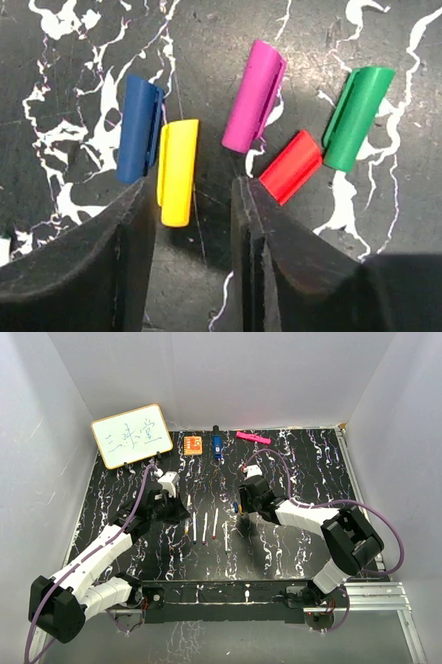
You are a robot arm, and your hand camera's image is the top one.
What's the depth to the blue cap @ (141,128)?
Maybe 0.187 metres.
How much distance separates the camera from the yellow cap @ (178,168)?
That's 0.187 metres.
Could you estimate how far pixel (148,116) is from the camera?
Its depth is about 0.188 metres.
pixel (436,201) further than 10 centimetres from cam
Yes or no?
Yes
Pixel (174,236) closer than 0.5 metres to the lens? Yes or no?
Yes
